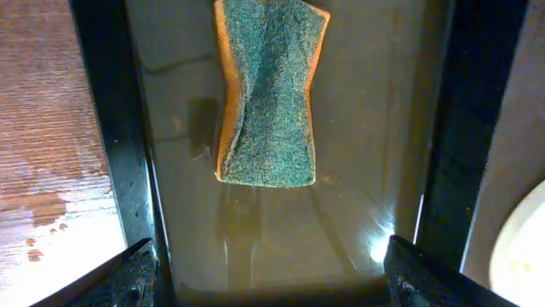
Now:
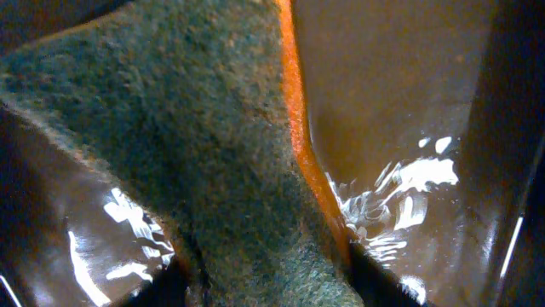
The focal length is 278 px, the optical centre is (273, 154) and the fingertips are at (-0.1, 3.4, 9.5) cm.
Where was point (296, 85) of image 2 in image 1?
[318, 54]
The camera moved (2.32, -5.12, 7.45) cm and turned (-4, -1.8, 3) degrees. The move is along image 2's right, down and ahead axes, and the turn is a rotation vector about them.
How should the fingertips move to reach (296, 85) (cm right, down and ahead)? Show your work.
Match in image 1: (318, 54)
Lens distortion: small
With the camera's turn undone = (318, 54) rotated by (4, 1.8, -3) degrees = (322, 28)
Shift in y = 28 - 85 = -57 px
Pixels from centre = 28 - 154 = -126 px
Depth = (focal length * move down - pixels from centre * move ahead) / shift = (278 * (-5.12) - (-126) * 7.45) / (-57) = (-1423.36 - (-938.7)) / (-57) = -484.66 / (-57) = 8.5 cm
Right of the camera = (x - centre x) * depth / focal length = (296 - 273) * 8.5 / 278 = 0.7 cm
Down from the camera = (y - centre y) * depth / focal length = (85 - 154) * 8.5 / 278 = -2.1 cm
From the fingertips = (right, down, depth) - fingertips = (0.7, -2.1, 8.5) - (-0.1, 3.4, 9.5) = (0.8, -5.5, -1.0) cm
Between the fingers? no
